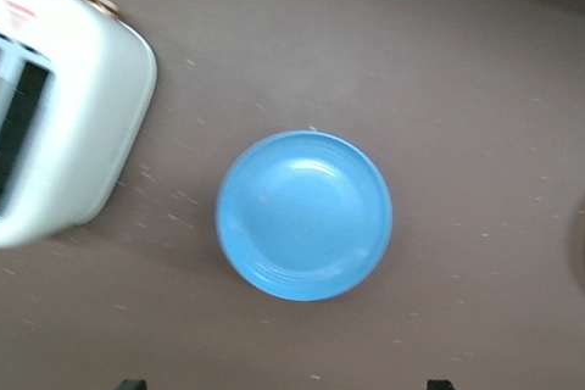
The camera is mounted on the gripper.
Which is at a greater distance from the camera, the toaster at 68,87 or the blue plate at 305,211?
the blue plate
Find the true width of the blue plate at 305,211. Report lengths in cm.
19.9 cm
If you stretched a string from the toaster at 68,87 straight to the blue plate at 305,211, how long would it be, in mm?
277 mm
